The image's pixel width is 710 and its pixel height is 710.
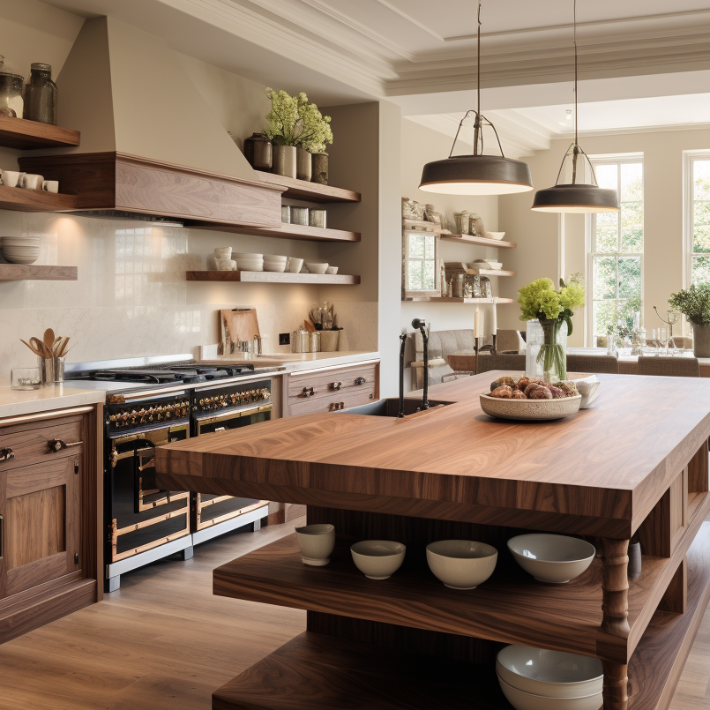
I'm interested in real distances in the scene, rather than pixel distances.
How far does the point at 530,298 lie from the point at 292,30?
2744 millimetres

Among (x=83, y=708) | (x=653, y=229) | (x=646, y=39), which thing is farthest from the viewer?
(x=653, y=229)

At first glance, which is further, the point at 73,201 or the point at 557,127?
the point at 557,127

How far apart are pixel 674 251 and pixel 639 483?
28.1ft

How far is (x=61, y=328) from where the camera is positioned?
451cm

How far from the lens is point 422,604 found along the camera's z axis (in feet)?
7.65

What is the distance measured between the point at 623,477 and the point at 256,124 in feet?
15.0

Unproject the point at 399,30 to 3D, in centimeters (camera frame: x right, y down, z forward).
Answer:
(29, -212, 586)

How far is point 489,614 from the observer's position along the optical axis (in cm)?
226

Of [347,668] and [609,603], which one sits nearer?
[609,603]

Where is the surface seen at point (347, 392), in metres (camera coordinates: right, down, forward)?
(-0.06, 0.26, 6.12)

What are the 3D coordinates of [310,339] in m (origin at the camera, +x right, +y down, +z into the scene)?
(-0.33, -0.12, 6.56)

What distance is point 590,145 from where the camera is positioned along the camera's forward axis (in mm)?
10371

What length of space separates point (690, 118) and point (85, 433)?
797cm

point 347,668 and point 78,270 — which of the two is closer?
point 347,668

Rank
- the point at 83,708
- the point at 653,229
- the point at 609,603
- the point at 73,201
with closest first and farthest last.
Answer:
the point at 609,603
the point at 83,708
the point at 73,201
the point at 653,229

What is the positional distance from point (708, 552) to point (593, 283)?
6.86 metres

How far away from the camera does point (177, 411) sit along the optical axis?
4.35m

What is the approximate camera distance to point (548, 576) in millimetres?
2516

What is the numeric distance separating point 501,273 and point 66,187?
6.65 meters

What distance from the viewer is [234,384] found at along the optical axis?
4.84 metres

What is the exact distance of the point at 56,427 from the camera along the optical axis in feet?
11.9

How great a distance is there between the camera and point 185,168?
4.65m
